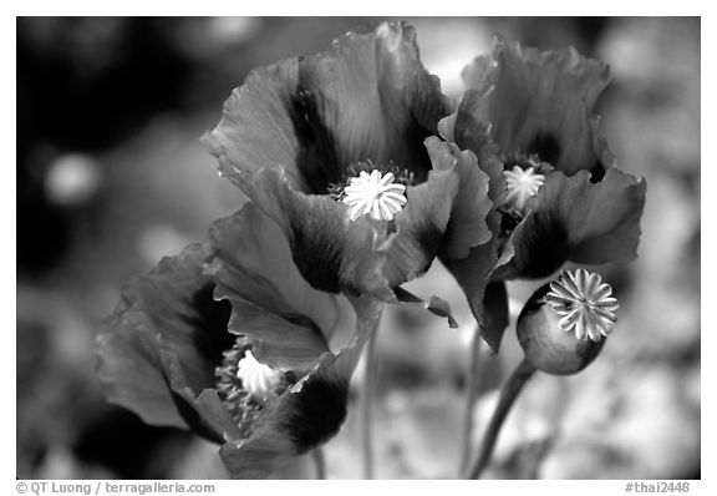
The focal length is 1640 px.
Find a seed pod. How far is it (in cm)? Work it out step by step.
Location: (567, 323)
Opposite edges: (534, 365), (600, 278)
Size in the image = sqrt((600 - 534)**2 + (365 - 278)**2) = 109 px
Physical size ~ 3.2 cm
Distance from the camera = focal length * physical size / size in the image = 1640 * 3.2 / 109 = 48.1 cm
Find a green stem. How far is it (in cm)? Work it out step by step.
Location: (369, 405)
Opposite edges: (366, 477), (377, 319)
Size in the image = sqrt((377 - 366)**2 + (477 - 319)**2) = 158 px
Physical size ~ 5.2 cm
Distance from the camera = focal length * physical size / size in the image = 1640 * 5.2 / 158 = 54.0 cm
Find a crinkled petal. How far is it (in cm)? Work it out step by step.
Location: (334, 112)
Opposite edges: (212, 147), (436, 80)
Size in the image = sqrt((436 - 212)**2 + (147 - 80)**2) = 234 px
Physical size ~ 7.1 cm
Distance from the camera = focal length * physical size / size in the image = 1640 * 7.1 / 234 = 49.8 cm
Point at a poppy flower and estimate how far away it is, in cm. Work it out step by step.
Location: (542, 172)
Opposite edges: (497, 347), (537, 50)
Size in the image = sqrt((537 - 497)**2 + (347 - 50)**2) = 300 px
Physical size ~ 9.1 cm
Distance from the camera = focal length * physical size / size in the image = 1640 * 9.1 / 300 = 49.7 cm
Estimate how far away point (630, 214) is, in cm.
48.2
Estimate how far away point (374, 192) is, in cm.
47.8
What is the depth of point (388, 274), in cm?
45.2
